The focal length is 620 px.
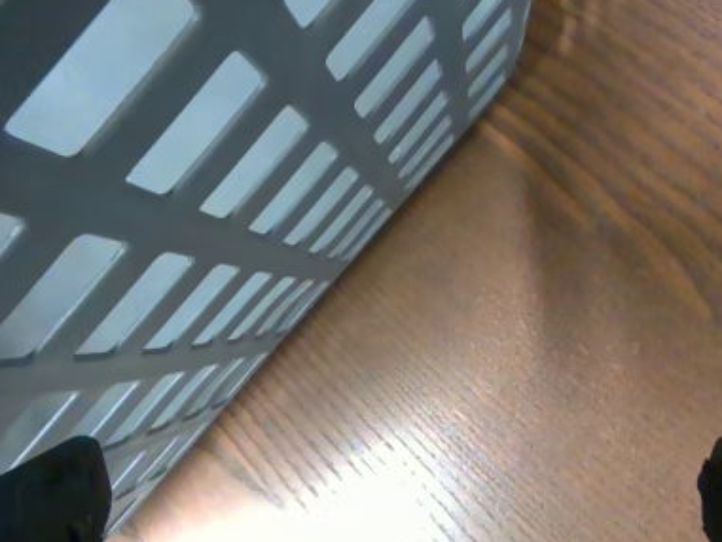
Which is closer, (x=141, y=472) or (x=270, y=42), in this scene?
(x=270, y=42)

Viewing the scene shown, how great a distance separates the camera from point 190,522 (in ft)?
0.942

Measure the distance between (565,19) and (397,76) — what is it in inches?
6.82

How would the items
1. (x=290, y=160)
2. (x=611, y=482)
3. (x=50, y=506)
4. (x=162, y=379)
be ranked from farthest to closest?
(x=611, y=482)
(x=162, y=379)
(x=290, y=160)
(x=50, y=506)

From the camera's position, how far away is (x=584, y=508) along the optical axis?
0.245 meters

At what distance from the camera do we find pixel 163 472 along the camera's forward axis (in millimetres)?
267

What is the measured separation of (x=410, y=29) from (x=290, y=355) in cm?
18.6

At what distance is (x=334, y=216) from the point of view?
17.9cm

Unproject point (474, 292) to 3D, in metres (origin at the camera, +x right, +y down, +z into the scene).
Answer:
(0.050, 0.009, 0.268)

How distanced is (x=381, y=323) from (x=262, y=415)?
0.069 m

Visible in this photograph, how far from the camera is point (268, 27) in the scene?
91 millimetres

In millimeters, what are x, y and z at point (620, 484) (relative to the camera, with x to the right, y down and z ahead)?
(105, 86, 243)

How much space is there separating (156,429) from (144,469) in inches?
1.77

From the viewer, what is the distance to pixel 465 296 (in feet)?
0.881

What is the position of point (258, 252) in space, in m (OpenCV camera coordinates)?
(-0.025, -0.004, 0.152)

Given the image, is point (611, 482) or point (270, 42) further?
point (611, 482)

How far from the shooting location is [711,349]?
9.46 inches

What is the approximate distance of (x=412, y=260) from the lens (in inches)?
10.89

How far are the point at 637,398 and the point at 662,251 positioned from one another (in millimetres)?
62

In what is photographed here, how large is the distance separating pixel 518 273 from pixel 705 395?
0.291 feet

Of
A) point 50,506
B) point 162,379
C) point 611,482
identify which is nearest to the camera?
point 50,506

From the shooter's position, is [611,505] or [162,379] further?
[611,505]

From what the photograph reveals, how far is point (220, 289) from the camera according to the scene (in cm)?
14.9
